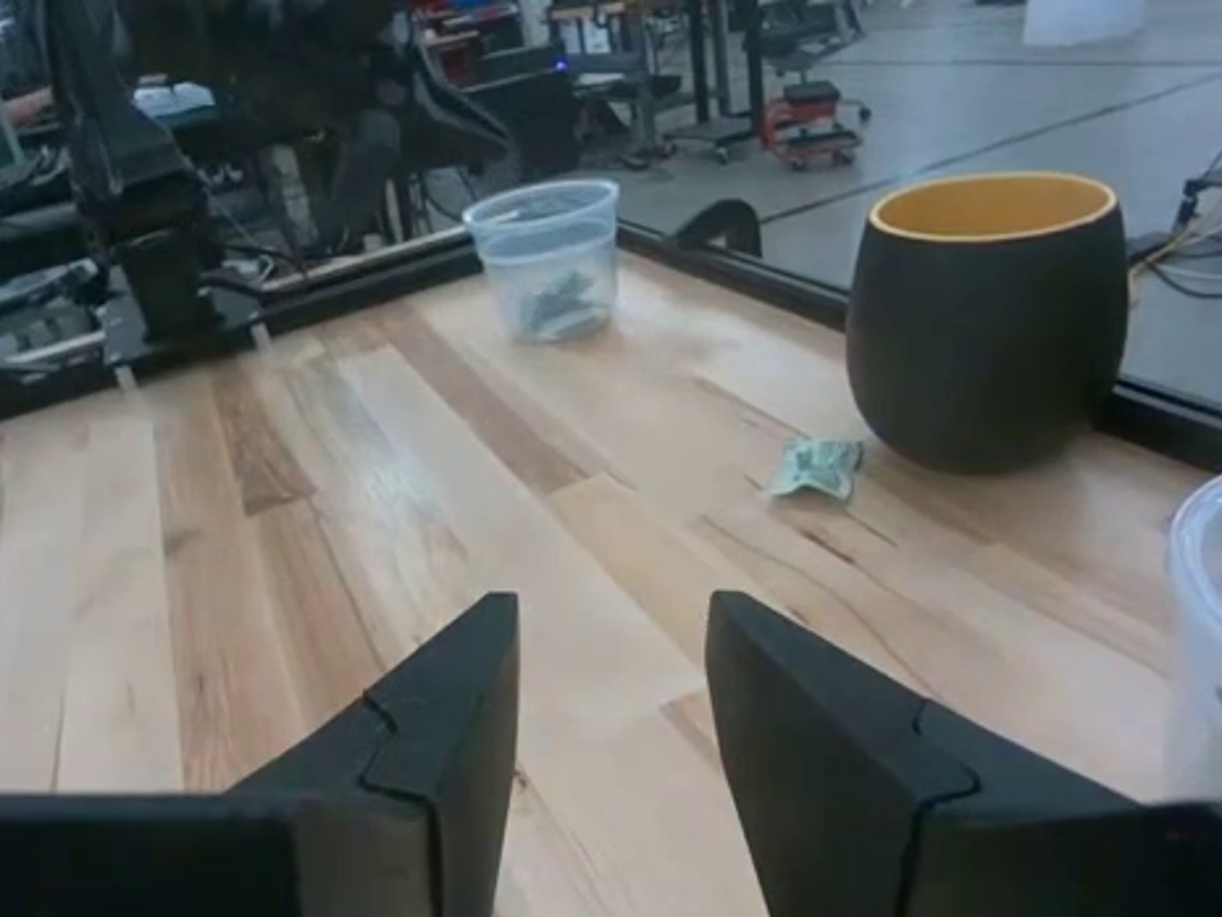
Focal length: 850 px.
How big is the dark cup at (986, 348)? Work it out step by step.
Actual size ≈ 12.8 cm
Edge pixels: (986, 177), (986, 471)
Apparent size = 471 - 177 = 294 px
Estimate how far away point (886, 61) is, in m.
5.131
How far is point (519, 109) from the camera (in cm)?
376.5
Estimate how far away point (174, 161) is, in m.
0.613
